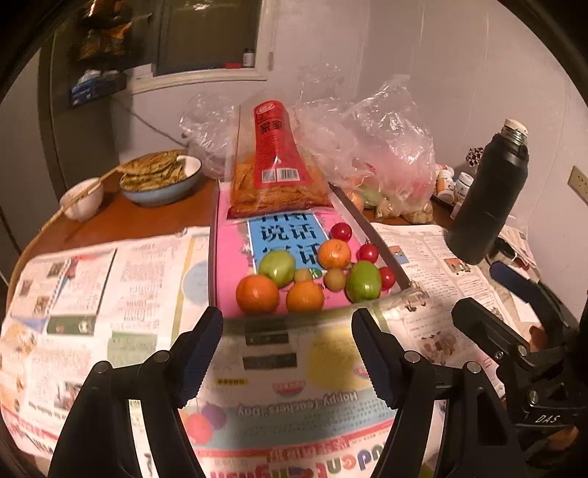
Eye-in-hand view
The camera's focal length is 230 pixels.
Measure how far the snack bag at [279, 166] and the tray at [379, 307] are from each other.
[A] 51.9 cm
[B] 12.3 cm
[C] 25.2 cm
[D] 6.0 cm

[C] 25.2 cm

what depth is the surface at [228, 155] at
[A] 153.7 cm
[B] 18.0 cm
[C] 36.8 cm
[D] 75.2 cm

[C] 36.8 cm

I want to know how far the tray at [379, 307] is from the camera.
[A] 35.6 cm
[B] 23.7 cm

[B] 23.7 cm

So how far away from us is the snack bag at [279, 166] in this picture?
[A] 16.4 cm
[B] 7.9 cm
[C] 70.8 cm
[D] 34.0 cm

[D] 34.0 cm

Work out how far the surface at [461, 244] is from the camera's viewpoint.
[A] 34.9 cm
[B] 59.0 cm

[A] 34.9 cm

Can you see whether the surface at [162, 161] or the surface at [409, 157] is farther from the camera?
[A] the surface at [162, 161]
[B] the surface at [409, 157]

[A] the surface at [162, 161]

Looking at this photo, would you say the surface at [118, 285] is nearer to the camera than the surface at [353, 93]?
[A] No
[B] Yes

[B] Yes

How far off is the surface at [275, 391] from whoever took this picture?
[A] 9.3 cm
[B] 17.9 cm

[B] 17.9 cm

